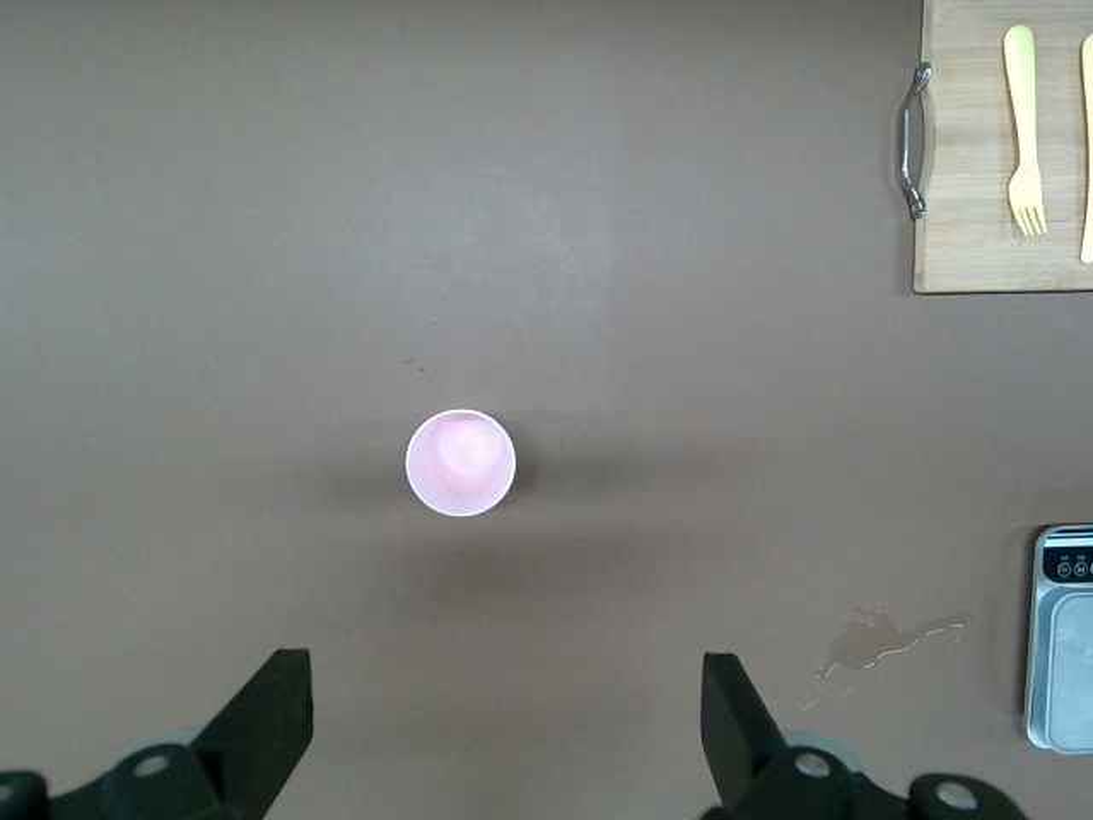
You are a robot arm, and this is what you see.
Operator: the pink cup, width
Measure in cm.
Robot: Looks like 8.2 centimetres.
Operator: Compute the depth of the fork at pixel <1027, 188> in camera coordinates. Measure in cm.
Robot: The depth is 52.1 centimetres.
